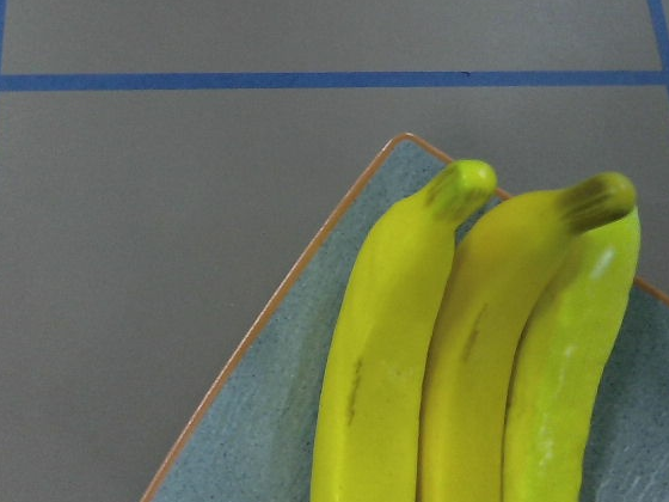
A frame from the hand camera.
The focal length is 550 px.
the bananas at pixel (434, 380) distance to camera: 0.219 m
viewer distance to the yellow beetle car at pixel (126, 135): yellow beetle car not visible
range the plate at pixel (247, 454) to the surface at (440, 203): 0.125 m
